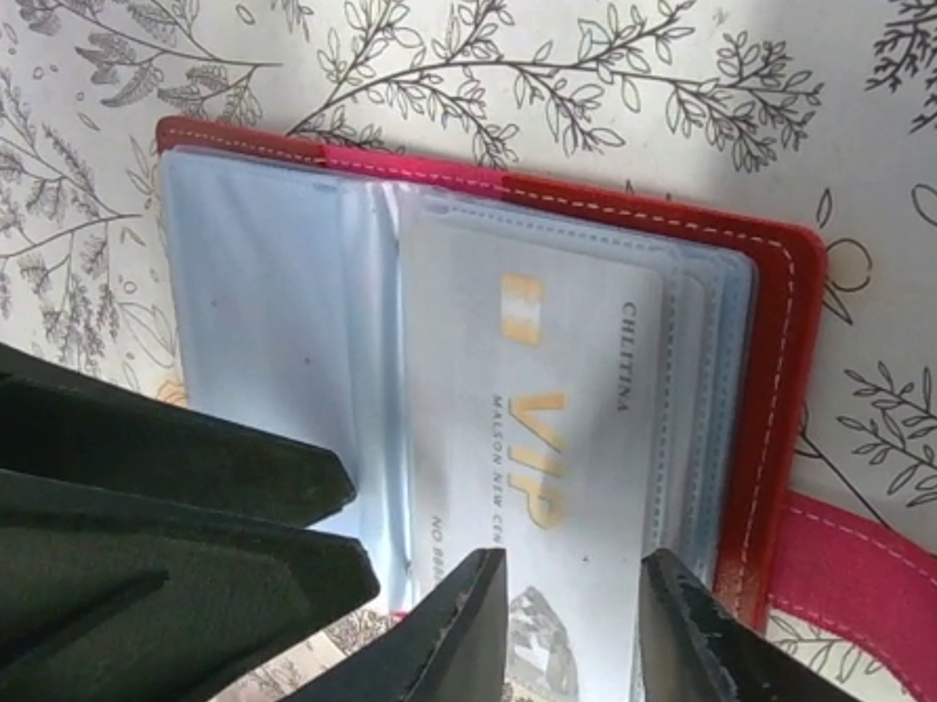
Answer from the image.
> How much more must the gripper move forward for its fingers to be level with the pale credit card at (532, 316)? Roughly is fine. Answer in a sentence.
Along where the gripper points, the separation between its tips and the pale credit card at (532, 316) is 3 cm.
